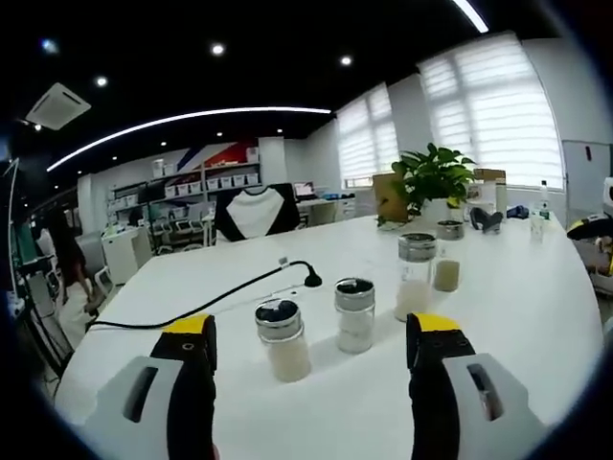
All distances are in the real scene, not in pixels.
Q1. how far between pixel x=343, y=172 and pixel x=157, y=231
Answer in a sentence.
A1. Taking depth into account, pixel x=343, y=172 and pixel x=157, y=231 are 425.7 centimeters apart.

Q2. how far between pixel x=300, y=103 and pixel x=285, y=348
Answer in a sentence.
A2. Taking depth into account, pixel x=300, y=103 and pixel x=285, y=348 are 451.5 centimeters apart.

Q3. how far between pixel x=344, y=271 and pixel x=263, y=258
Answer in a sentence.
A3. Taking depth into account, pixel x=344, y=271 and pixel x=263, y=258 are 27.8 centimeters apart.

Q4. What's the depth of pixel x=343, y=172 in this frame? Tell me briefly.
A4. The camera is separated from pixel x=343, y=172 by 407.5 centimeters.

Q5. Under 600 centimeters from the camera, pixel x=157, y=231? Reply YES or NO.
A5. YES

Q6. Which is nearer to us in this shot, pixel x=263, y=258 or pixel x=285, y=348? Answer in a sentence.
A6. From the camera's viewpoint, the closer of pixel x=263, y=258 and pixel x=285, y=348 is pixel x=285, y=348.

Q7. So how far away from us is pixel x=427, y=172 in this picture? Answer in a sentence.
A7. In this image, the depth of pixel x=427, y=172 is roughly 68.7 centimeters.

